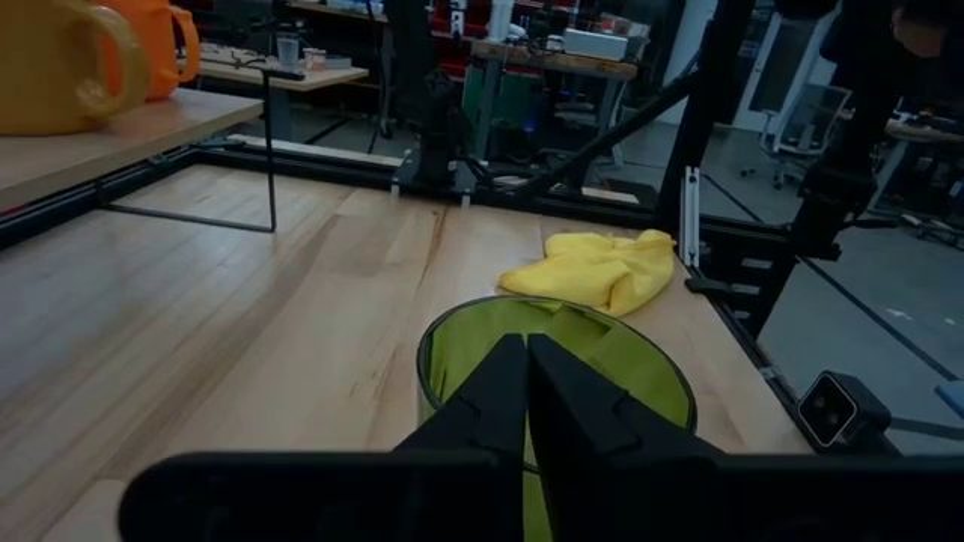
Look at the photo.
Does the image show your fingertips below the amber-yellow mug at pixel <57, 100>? Yes.
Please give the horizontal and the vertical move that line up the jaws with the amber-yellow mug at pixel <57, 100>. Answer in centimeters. Shift 28.0 cm to the left and 5.6 cm up.
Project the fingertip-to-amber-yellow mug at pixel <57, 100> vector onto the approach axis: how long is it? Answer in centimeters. The amber-yellow mug at pixel <57, 100> is 22.6 cm ahead.
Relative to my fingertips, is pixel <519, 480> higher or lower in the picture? Pixel <519, 480> is lower in the picture.
